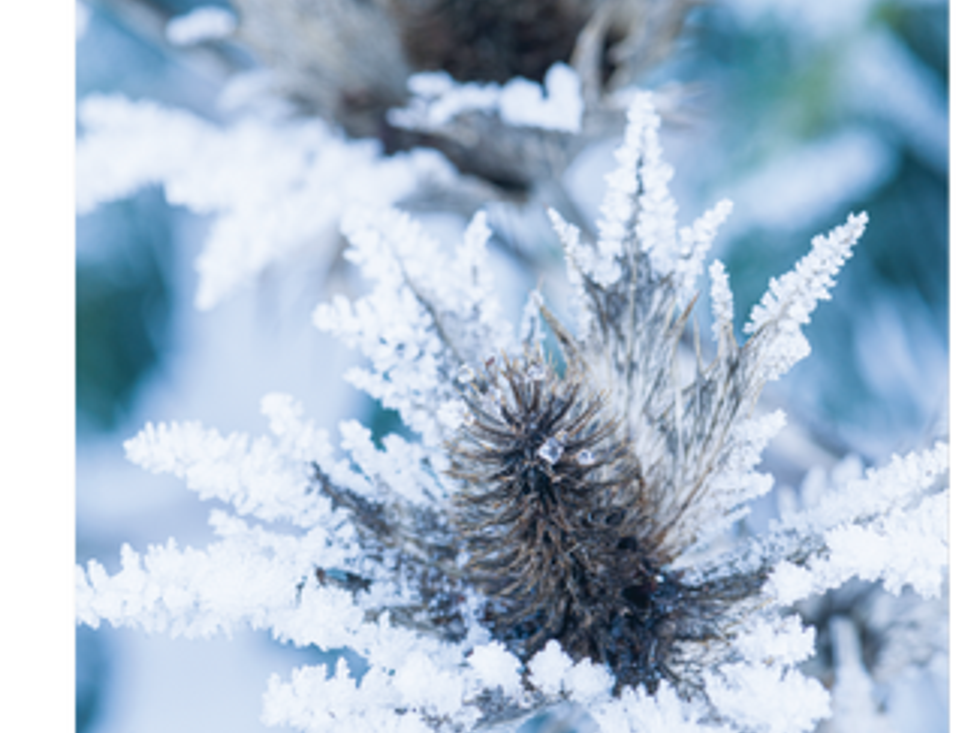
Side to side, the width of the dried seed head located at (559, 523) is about 2 cm.
